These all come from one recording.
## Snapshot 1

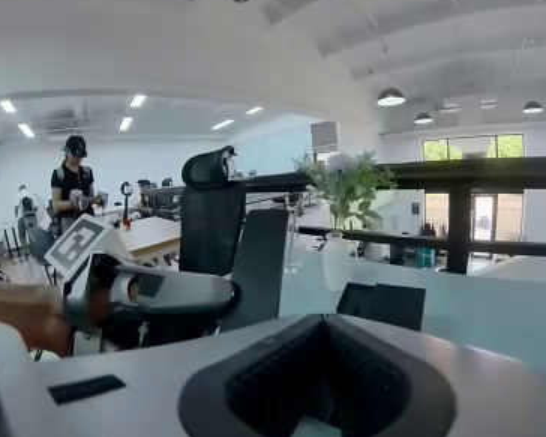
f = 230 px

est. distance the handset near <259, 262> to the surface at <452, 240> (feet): 1.9
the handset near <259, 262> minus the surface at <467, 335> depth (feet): -0.2
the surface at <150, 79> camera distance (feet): 9.1
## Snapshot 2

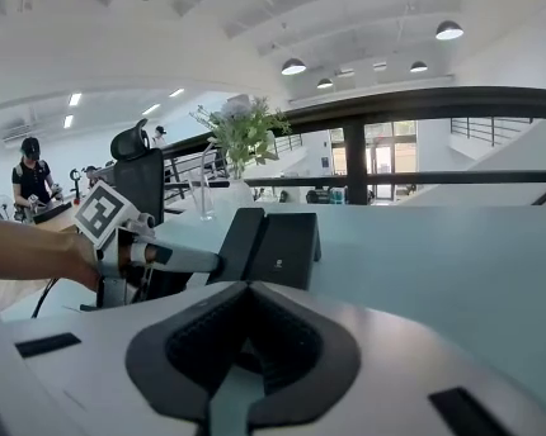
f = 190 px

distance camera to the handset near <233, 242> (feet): 0.8
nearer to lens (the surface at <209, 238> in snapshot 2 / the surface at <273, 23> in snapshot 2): surface at <209, 238> in snapshot 2
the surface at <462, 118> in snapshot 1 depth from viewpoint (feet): 14.8
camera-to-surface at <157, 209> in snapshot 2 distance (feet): 2.4
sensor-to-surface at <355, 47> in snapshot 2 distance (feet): 13.8
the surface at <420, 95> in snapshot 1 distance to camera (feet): 16.2
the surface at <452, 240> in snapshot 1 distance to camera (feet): 1.6
